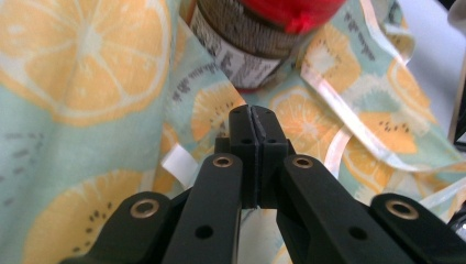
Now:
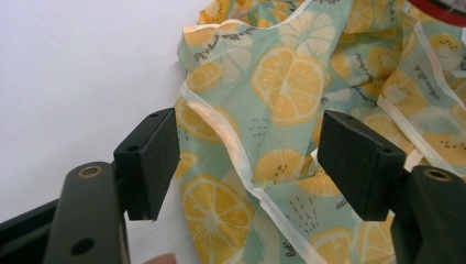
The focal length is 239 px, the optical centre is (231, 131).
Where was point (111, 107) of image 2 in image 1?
out of view
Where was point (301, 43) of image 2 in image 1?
out of view
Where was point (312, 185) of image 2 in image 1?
out of view
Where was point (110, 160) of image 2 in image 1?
out of view
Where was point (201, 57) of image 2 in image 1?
out of view
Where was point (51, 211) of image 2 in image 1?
on the gripper
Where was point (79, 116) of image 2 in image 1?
out of view
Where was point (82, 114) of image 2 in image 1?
out of view
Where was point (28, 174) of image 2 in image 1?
out of view
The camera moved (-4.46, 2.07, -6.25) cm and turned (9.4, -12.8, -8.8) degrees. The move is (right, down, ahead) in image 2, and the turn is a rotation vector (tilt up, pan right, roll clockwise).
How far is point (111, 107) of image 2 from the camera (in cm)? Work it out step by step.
In image 1: out of view, so can't triangulate
Depth by eye: about 16.7 cm
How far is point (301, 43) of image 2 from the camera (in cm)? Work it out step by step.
In image 1: out of view, so can't triangulate
Depth by eye: about 15.2 cm
